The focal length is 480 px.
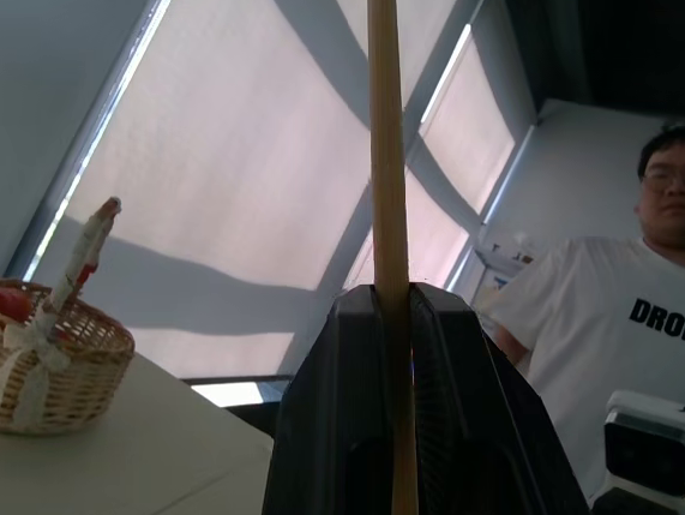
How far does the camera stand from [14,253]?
2.824 ft

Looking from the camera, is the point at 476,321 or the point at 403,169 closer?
the point at 476,321

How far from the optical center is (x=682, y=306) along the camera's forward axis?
92.4 cm

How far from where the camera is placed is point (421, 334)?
3.28 inches

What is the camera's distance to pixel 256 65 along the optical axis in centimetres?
122.4

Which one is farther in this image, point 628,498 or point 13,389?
point 13,389

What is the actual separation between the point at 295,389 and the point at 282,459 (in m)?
0.01

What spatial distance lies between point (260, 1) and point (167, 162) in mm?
462

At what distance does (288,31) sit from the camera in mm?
1278

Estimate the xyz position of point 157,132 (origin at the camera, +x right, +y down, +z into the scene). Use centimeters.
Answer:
(-40.9, -27.6, 104.6)

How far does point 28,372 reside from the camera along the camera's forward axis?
0.44 meters

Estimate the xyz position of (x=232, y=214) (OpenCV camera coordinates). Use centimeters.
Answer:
(-31.5, -12.3, 134.8)

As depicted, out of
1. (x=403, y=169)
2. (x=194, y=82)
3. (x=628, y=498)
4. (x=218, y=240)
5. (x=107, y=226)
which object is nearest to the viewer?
(x=403, y=169)

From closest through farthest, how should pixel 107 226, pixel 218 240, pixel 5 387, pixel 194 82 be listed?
pixel 5 387
pixel 107 226
pixel 194 82
pixel 218 240

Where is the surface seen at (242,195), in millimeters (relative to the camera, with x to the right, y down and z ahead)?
(-286, -179, 1358)

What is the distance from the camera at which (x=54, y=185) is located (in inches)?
34.67

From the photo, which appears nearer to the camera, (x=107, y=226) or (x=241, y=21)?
(x=107, y=226)

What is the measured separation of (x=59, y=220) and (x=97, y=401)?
21.33 inches

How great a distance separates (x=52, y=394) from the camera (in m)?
0.46

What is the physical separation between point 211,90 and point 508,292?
84.9cm

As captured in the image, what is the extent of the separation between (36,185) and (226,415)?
537 mm

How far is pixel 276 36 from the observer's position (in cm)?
125.0

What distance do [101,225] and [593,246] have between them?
988 mm
